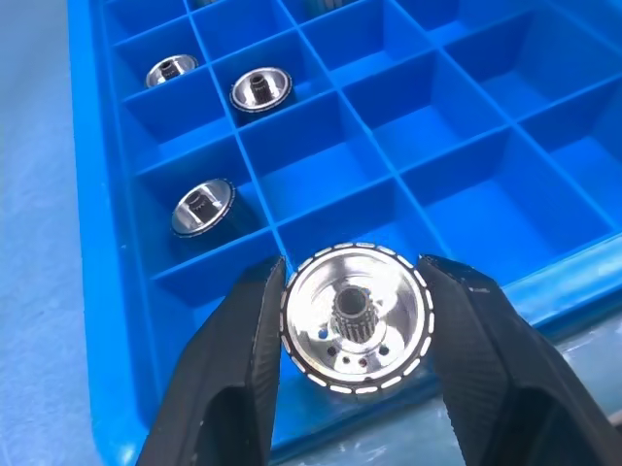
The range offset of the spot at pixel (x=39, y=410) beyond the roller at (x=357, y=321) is 3.2 inches.
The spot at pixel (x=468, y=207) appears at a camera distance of 6.5 inches.
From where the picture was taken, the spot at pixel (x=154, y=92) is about 8.1 inches away.
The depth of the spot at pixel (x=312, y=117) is 7.3 inches.
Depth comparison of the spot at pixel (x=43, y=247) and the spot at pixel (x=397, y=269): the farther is the spot at pixel (x=43, y=247).
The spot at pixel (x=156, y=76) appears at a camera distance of 8.9 inches.
